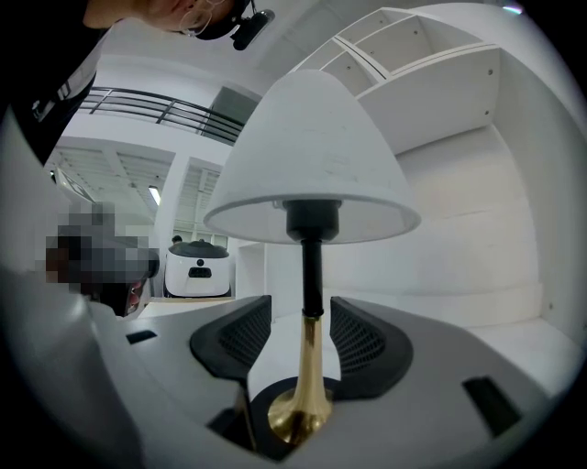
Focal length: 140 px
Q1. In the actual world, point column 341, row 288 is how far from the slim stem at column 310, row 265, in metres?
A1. Around 0.409 metres.

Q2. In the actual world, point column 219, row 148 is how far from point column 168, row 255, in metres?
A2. Around 1.870 metres.

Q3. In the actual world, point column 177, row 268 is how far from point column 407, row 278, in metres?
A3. Around 1.262 metres.

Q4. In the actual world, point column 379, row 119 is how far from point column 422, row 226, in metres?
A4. Around 0.289 metres.

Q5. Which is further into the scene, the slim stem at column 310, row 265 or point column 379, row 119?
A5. Farther: point column 379, row 119

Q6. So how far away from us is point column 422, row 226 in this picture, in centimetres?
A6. About 29.0 centimetres.

